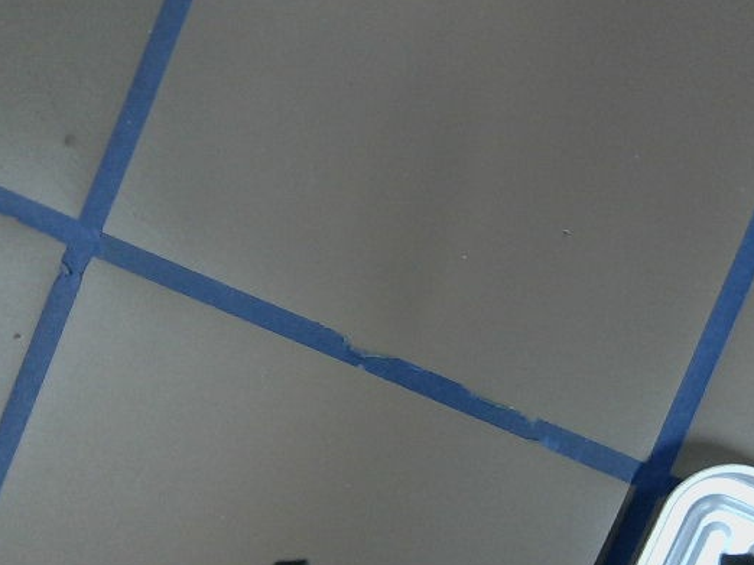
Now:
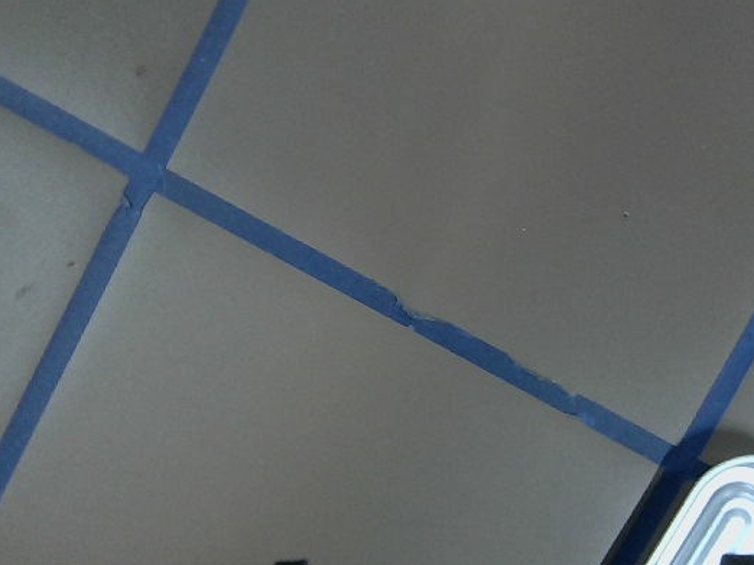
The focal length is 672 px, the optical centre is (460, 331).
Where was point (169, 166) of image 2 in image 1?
[105, 230]
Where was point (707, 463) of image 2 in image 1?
[679, 477]
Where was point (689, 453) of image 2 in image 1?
[659, 468]
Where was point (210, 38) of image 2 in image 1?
[134, 100]
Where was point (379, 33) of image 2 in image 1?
[299, 78]
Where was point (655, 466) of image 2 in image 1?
[625, 484]
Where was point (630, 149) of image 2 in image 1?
[563, 166]
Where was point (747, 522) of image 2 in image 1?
[728, 535]
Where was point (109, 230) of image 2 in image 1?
[51, 299]
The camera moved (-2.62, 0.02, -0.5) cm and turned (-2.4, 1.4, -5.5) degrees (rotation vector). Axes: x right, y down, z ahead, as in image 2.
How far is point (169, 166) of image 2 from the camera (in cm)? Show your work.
Same point in image 1: (105, 230)
Lens distortion: small
With the camera's turn undone = (105, 230) rotated by (2.4, -1.4, 5.5) degrees = (94, 164)
Disparity in x = 94 - 169 = -75 px
Pixels from centre = 94 - 460 = -366 px
Depth = (focal length * move right - pixels from centre * move ahead) / disparity = (672 * (-2.62) - (-366) * (-0.5)) / (-75) = (-1760.64 - 183) / (-75) = -1943.64 / (-75) = 25.9 cm
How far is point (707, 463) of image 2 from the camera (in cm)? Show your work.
Same point in image 1: (679, 477)
Lens distortion: small
With the camera's turn undone = (679, 477) rotated by (2.4, -1.4, 5.5) degrees = (646, 466)
Disparity in x = 646 - 707 = -61 px
Pixels from centre = 646 - 460 = 186 px
Depth = (focal length * move right - pixels from centre * move ahead) / disparity = (672 * (-2.62) - 186 * (-0.5)) / (-61) = (-1760.64 - (-93)) / (-61) = -1667.64 / (-61) = 27.3 cm
